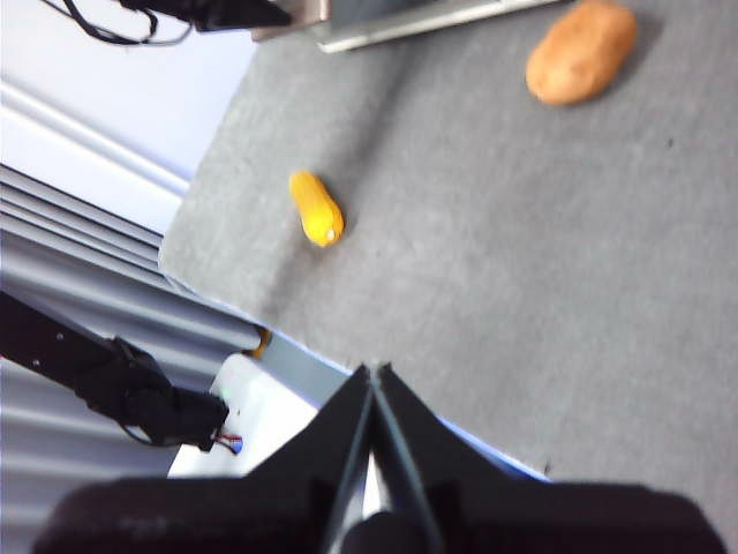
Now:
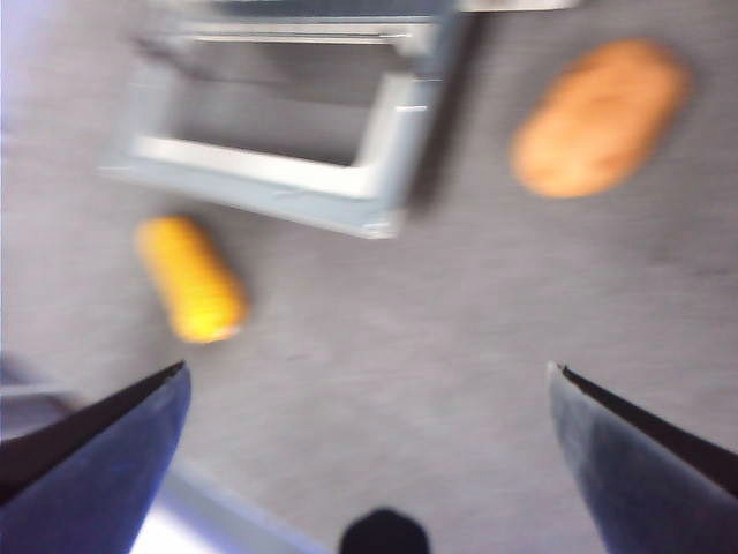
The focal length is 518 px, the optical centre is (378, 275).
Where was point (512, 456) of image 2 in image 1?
[517, 294]
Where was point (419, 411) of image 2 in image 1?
[456, 274]
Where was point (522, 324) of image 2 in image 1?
[534, 203]
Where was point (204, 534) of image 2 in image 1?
[296, 384]
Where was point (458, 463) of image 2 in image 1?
[479, 305]
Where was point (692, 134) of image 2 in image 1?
[661, 59]
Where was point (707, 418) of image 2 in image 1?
[660, 242]
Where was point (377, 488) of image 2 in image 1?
[420, 332]
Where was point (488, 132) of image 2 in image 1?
[525, 85]
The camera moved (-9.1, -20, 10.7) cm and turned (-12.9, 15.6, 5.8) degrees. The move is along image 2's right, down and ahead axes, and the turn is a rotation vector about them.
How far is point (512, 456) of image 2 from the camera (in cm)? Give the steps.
Match in image 1: (517, 294)
Lens distortion: small
Corrected for the turn = (517, 294) rotated by (12.9, -15.6, -5.8) degrees = (369, 170)
Parallax in y = 170 - 456 = -286 px
Pixels from centre = 170 - 275 = -105 px
Depth = (focal length * move down - pixels from centre * move ahead) / parallax = (518 * (-20) - (-105) * 10.7) / (-286) = (-10360 - (-1123.5)) / (-286) = -9236.5 / (-286) = 32.3 cm
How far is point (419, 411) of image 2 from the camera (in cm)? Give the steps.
Match in image 1: (456, 274)
Lens distortion: small
Corrected for the turn = (456, 274) rotated by (12.9, -15.6, -5.8) degrees = (307, 154)
Parallax in y = 154 - 411 = -257 px
Pixels from centre = 154 - 275 = -121 px
Depth = (focal length * move down - pixels from centre * move ahead) / parallax = (518 * (-20) - (-121) * 10.7) / (-257) = (-10360 - (-1294.7)) / (-257) = -9065.3 / (-257) = 35.3 cm
